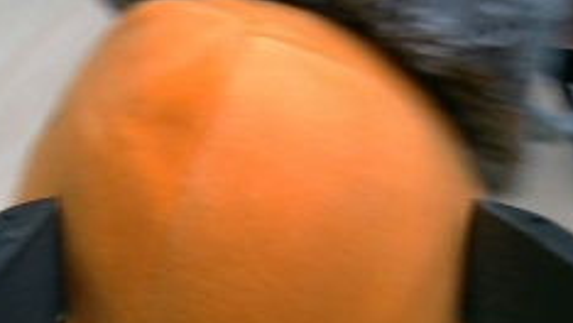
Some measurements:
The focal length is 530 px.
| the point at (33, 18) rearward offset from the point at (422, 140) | 26 centimeters. |
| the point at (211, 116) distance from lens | 8 centimeters. |
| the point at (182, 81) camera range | 8 centimeters. |
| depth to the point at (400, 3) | 11 centimeters. |
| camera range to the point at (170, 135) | 8 centimeters. |
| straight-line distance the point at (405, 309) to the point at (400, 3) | 6 centimeters. |
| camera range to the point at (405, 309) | 8 centimeters. |
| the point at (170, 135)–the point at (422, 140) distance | 4 centimeters. |
